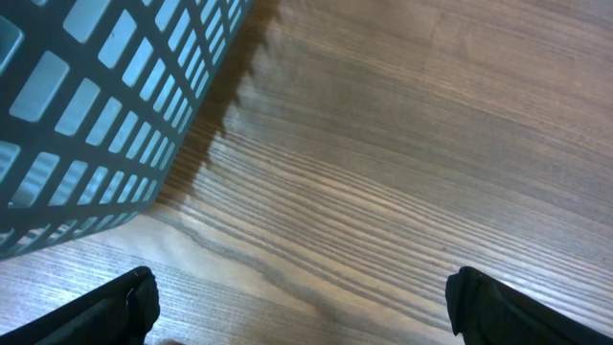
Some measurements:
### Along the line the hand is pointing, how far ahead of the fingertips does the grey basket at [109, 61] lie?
About 8.6 centimeters along the axis.

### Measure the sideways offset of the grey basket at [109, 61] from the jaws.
Something like 9.5 centimeters to the left.

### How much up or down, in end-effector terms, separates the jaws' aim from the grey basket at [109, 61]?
Jog 5.5 centimeters up.

